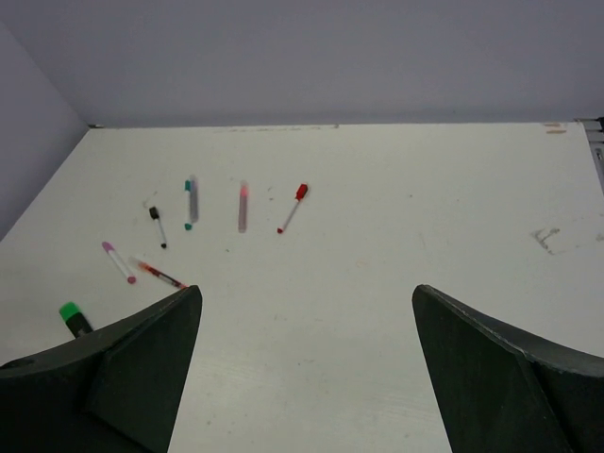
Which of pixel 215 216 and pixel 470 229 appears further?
pixel 215 216

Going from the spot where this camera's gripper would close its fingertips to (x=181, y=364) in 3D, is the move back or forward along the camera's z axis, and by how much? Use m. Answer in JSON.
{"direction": "back", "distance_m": 0.024}

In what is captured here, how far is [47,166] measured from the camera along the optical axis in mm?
886

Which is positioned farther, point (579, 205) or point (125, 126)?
point (125, 126)

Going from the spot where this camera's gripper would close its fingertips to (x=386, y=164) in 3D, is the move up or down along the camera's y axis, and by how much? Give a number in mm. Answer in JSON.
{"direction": "up", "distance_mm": 141}

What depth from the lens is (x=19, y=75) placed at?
81.2 centimetres

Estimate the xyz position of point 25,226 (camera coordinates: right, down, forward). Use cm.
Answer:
(-60.0, -1.3, 77.3)

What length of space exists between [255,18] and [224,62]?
0.392 feet

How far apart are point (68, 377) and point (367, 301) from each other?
487mm

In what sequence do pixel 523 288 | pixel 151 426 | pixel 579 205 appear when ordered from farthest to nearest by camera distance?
pixel 579 205 → pixel 523 288 → pixel 151 426

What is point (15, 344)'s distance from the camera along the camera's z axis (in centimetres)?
60.3

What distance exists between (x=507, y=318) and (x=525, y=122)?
40.8cm

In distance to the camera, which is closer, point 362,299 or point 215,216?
point 362,299

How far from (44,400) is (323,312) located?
0.49m

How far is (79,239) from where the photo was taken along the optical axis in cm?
71.8

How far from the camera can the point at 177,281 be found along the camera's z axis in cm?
61.2

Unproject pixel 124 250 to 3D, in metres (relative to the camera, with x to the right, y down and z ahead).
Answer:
(-0.341, 0.034, 0.678)

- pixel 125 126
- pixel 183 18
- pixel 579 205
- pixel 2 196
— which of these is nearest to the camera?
pixel 579 205

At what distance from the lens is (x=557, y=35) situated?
56.4 cm

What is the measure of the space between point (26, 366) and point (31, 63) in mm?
1042

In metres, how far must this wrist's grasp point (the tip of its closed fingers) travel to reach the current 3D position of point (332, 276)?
0.42

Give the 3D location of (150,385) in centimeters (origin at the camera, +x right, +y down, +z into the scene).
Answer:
(-4.4, 4.2, 10.1)

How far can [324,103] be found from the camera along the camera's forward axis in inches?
29.75

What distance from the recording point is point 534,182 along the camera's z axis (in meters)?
0.59

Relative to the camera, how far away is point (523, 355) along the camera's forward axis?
77mm

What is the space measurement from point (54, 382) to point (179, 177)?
0.75 m

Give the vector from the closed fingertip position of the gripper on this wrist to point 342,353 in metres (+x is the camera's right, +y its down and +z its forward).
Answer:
(0.045, 0.144, 0.346)
